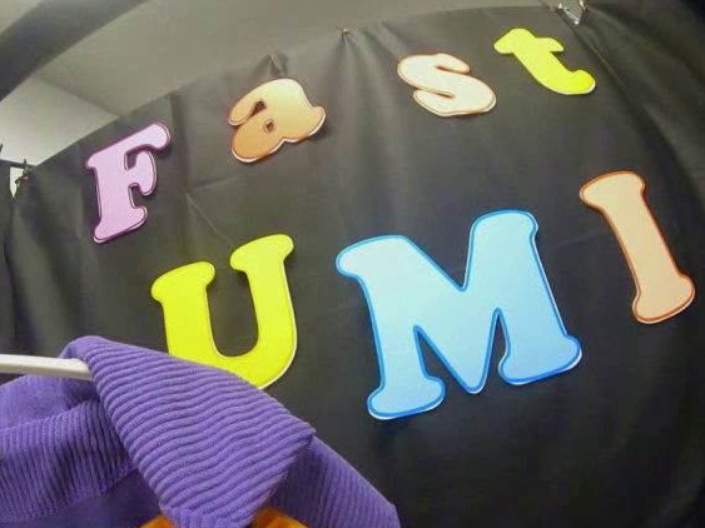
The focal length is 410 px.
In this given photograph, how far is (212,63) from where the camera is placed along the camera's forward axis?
2.178 m

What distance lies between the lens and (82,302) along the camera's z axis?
798 mm

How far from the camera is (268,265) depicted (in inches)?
28.70

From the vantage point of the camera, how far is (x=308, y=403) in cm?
62.5

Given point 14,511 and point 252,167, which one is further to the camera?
point 252,167

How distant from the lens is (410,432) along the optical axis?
1.905 ft

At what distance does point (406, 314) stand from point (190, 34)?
223.6cm

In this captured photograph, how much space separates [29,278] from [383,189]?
95.2 centimetres

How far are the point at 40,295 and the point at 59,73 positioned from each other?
73.81 inches

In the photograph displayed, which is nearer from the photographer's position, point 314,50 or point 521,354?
point 521,354

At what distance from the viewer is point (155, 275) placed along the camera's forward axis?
0.780 meters

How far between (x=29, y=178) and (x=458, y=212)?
1.271 meters

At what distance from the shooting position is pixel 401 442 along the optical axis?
0.578m

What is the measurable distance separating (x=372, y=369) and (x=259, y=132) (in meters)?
0.613

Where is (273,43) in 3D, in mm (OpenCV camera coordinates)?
(-354, -1587, 2164)

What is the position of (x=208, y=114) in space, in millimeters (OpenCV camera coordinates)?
(-326, -435, 898)

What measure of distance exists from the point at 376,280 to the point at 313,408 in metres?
0.259

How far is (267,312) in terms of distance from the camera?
0.698 metres

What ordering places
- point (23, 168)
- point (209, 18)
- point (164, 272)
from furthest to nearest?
point (209, 18)
point (23, 168)
point (164, 272)

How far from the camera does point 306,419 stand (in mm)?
615

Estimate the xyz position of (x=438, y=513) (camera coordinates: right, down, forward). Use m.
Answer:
(0.177, 0.434, 0.529)

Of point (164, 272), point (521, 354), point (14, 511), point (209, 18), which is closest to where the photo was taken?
point (14, 511)

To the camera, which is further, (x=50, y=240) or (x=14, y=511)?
(x=50, y=240)
